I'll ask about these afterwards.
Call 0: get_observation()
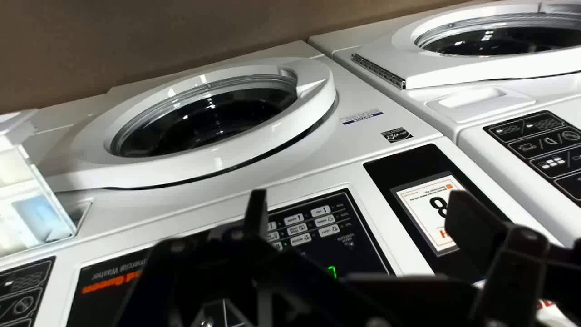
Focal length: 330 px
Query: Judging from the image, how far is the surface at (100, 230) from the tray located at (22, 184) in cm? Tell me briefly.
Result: Best guess: 11.3 cm.
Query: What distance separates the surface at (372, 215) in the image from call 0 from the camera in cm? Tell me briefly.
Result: It's roughly 40.1 cm from the lens.
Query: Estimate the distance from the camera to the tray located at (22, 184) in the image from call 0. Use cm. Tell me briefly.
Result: Roughly 43.5 cm.
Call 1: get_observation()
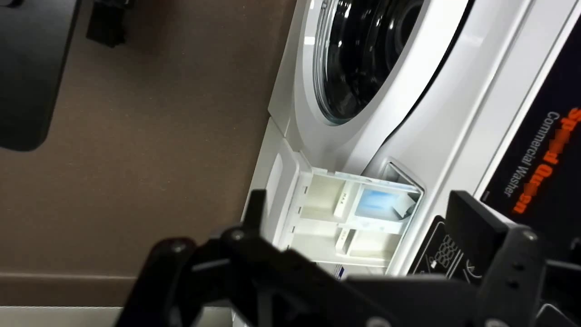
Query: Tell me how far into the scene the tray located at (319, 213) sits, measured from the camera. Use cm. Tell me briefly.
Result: Roughly 41.3 cm from the viewpoint.
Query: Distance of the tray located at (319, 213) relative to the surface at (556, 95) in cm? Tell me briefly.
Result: Looks like 25.9 cm.
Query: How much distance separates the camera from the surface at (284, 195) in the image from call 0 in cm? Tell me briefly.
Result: Around 45.9 cm.
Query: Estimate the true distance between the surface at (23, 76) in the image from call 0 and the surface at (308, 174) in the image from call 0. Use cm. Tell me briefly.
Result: I'd say 104.7 cm.
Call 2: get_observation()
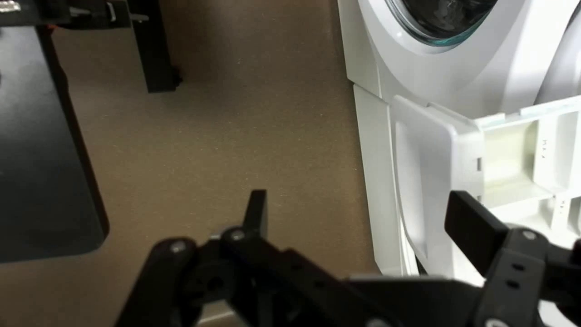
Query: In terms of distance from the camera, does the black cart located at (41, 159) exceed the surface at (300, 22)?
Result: nope
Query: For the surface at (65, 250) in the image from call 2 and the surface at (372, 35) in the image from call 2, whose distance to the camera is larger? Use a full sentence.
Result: I'd go with the surface at (372, 35) in the image from call 2.
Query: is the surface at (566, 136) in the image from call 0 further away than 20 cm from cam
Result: yep
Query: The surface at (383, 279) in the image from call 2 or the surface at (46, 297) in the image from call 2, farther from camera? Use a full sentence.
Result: The surface at (46, 297) in the image from call 2 is further.
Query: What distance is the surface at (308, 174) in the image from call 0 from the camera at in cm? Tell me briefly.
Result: 49.1 cm, roughly.
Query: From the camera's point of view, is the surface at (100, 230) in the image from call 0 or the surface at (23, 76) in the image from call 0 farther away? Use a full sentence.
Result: The surface at (23, 76) in the image from call 0 is deeper.
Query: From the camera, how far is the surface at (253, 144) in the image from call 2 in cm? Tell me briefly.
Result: 99.6 cm, roughly.
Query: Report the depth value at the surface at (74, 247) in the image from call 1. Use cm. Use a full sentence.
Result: The surface at (74, 247) in the image from call 1 sits about 115.1 cm away.
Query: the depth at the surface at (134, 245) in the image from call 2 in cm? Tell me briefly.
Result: Close to 107.0 cm.
